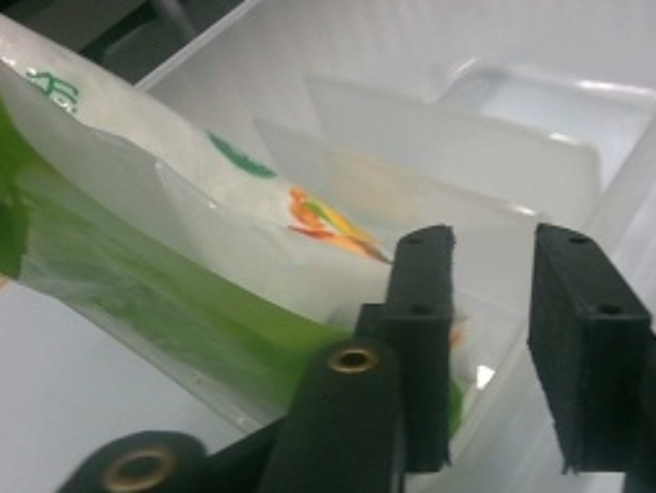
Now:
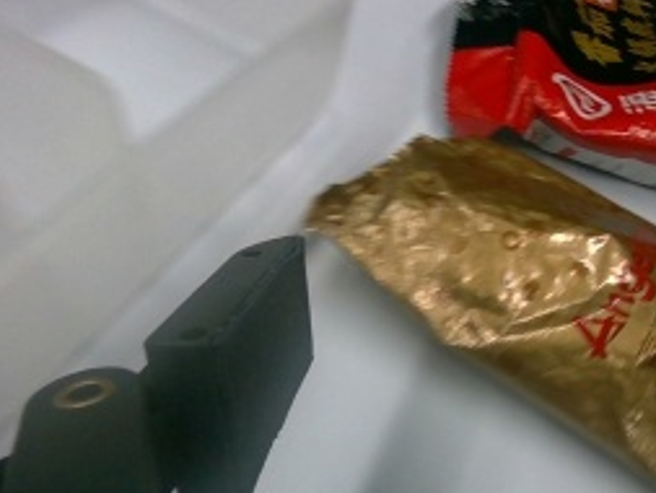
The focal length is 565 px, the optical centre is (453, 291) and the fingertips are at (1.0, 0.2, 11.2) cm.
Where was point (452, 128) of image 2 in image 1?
out of view
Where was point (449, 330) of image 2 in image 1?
out of view
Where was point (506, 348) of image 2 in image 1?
out of view
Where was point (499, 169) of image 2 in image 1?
out of view
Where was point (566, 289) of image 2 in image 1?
out of view
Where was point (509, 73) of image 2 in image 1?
out of view
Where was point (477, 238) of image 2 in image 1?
out of view
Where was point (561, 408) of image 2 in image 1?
out of view
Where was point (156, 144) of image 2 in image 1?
[614, 187]
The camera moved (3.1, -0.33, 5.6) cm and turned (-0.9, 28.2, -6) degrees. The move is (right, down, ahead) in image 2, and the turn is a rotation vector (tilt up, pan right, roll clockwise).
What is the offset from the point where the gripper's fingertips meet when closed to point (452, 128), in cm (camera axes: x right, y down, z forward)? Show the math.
In image 1: out of view, so can't triangulate
Estimated depth ~ 22.2 cm
Right of the camera = (x - centre x) * depth / focal length = (452 - 453) * 22.2 / 565 = 0.0 cm
Down from the camera = (y - centre y) * depth / focal length = (128 - 291) * 22.2 / 565 = -6.4 cm
From the fingertips = (right, down, depth) - fingertips = (0.0, -6.4, 22.2) - (1.0, 0.2, 11.2) = (-1.0, -6.6, 11.0) cm
Between the fingers? no
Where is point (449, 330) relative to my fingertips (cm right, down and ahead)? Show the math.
In image 1: out of view, so can't triangulate
Estimated depth ~ 15.9 cm
Right of the camera = (x - centre x) * depth / focal length = (449 - 453) * 15.9 / 565 = -0.1 cm
Down from the camera = (y - centre y) * depth / focal length = (330 - 291) * 15.9 / 565 = 1.1 cm
From the fingertips = (right, down, depth) - fingertips = (-0.1, 1.1, 15.9) - (1.0, 0.2, 11.2) = (-1.1, 0.9, 4.7) cm
Between the fingers? no
